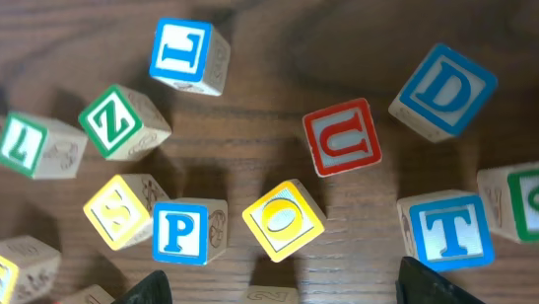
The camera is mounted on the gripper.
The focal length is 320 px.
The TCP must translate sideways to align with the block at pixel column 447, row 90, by 2.9 in to the right.
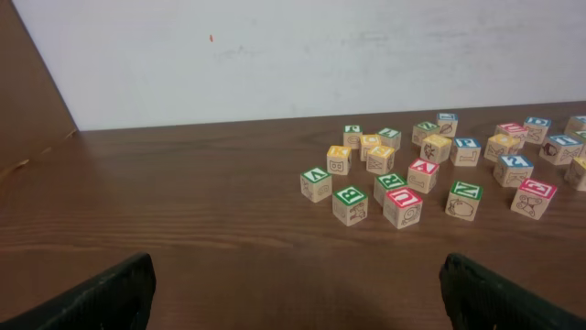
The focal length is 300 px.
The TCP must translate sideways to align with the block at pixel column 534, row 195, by 10.0 in to the right.
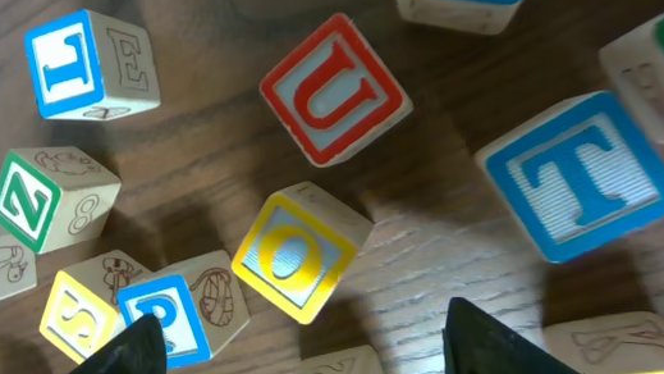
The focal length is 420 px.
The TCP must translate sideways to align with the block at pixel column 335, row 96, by 0.4 in to the right.
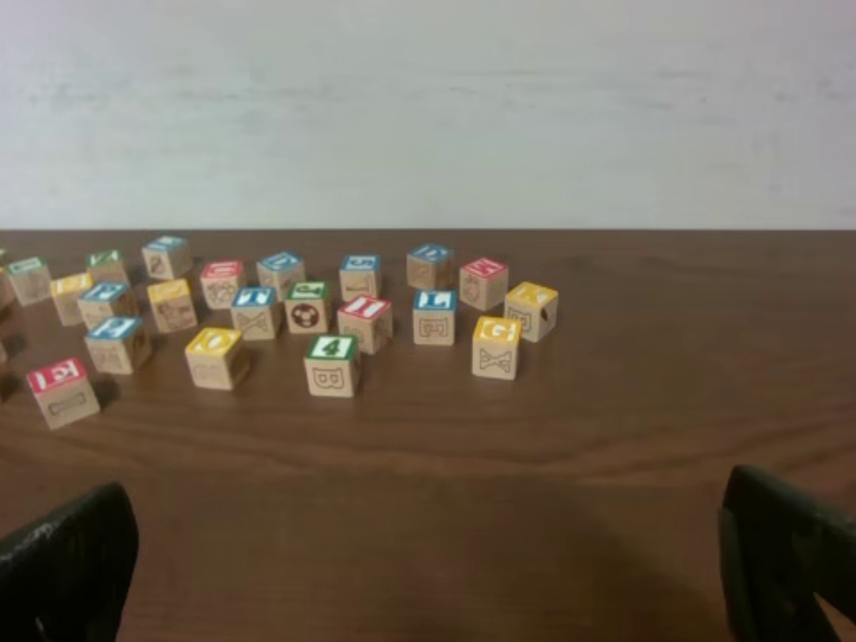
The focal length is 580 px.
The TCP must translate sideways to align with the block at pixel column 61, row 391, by 8.7 in to the left.
